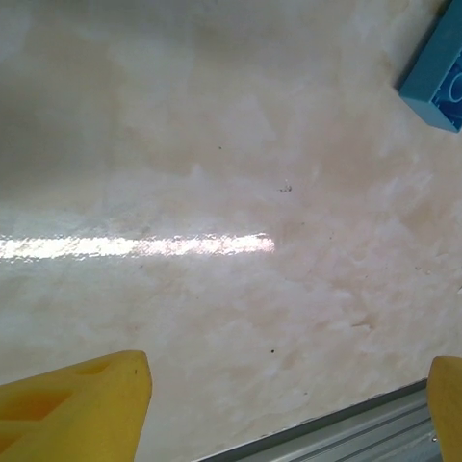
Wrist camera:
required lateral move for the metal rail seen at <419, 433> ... right
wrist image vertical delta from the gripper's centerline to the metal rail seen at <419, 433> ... 32 cm down
